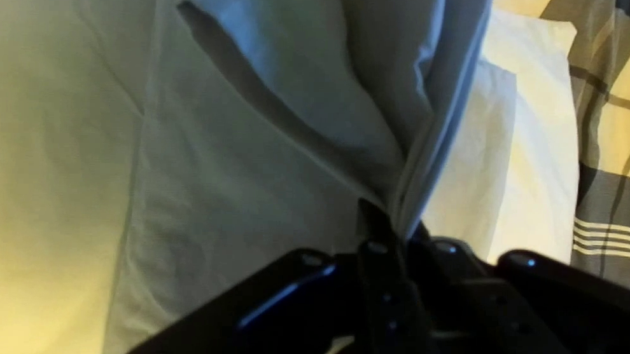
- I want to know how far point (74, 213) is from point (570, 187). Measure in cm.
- 36.6cm.
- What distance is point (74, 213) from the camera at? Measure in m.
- 0.212m.
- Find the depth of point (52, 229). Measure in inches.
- 8.3in.
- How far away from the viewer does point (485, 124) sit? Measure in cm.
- 28.7cm.
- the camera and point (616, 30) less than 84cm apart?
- Yes.
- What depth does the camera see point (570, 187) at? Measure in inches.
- 15.4in.
